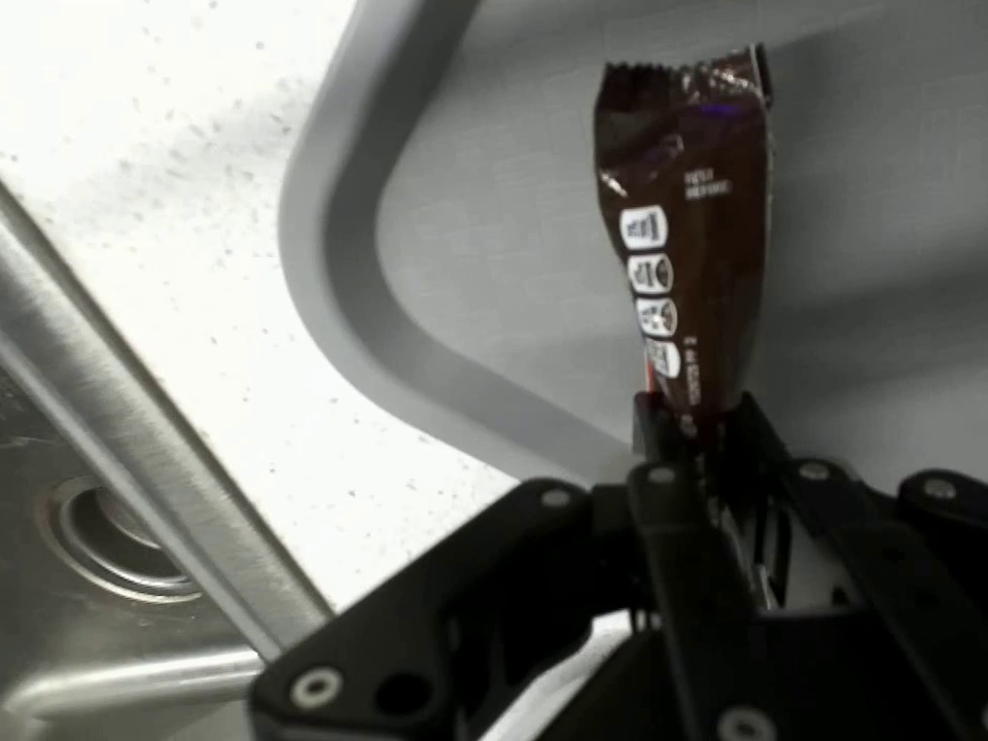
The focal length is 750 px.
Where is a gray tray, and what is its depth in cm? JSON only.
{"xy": [985, 346], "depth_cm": 20.1}
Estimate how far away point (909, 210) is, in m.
0.182
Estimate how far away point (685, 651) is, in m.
0.080
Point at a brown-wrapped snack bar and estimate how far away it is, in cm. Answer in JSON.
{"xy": [682, 137], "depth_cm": 12.1}
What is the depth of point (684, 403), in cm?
14.7
